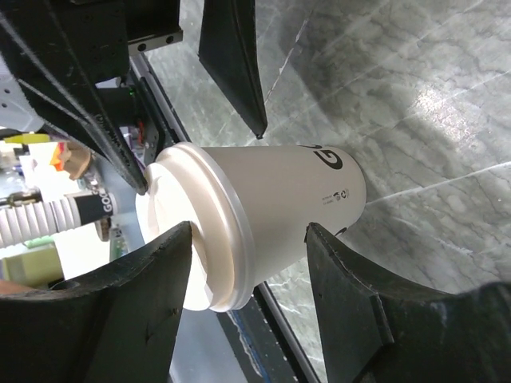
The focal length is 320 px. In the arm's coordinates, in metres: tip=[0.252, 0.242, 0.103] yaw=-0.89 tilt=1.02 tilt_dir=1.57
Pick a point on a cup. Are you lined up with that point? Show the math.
Cup: at (251, 199)
Going straight down, the gripper lands at: (331, 202)
Offset right in the picture ≈ 0.006 m (measured in the arm's xy plane; from this camera angle, the point appears left of the landing spot)
Offset up in the picture ≈ 0.017 m
Picture right, in the arm's axes = (cos(yaw), sin(yaw)) = (cos(-0.89), sin(-0.89)) = (0.629, -0.777)
Picture up, in the arm's axes = (-sin(yaw), cos(yaw)) = (0.777, 0.629)
Move = offset right × picture right + offset up × picture up = 0.006 × (0.629, -0.777) + 0.017 × (0.777, 0.629) = (0.017, 0.006) m
Goal = tip + move = (0.252, 0.242) + (0.017, 0.006) = (0.269, 0.248) m
Distance to move = √(0.017² + 0.006²) = 0.018 m
Lined up (within 0.02 m)? 0.018 < 0.02, so yes
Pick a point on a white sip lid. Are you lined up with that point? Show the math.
White sip lid: at (190, 189)
Going straight down, the gripper lands at: (331, 202)
Offset right in the picture ≈ -0.008 m
Offset up in the picture ≈ 0.022 m
Picture right, in the arm's axes = (cos(yaw), sin(yaw)) = (cos(-0.89), sin(-0.89)) = (0.629, -0.777)
Picture up, in the arm's axes = (-sin(yaw), cos(yaw)) = (0.777, 0.629)
Move = offset right × picture right + offset up × picture up = -0.008 × (0.629, -0.777) + 0.022 × (0.777, 0.629) = (0.012, 0.020) m
Goal = tip + move = (0.252, 0.242) + (0.012, 0.020) = (0.264, 0.262) m
Distance to move = √(0.012² + 0.020²) = 0.023 m
Lined up (within 0.02 m)? 0.023 ≥ 0.02, so no
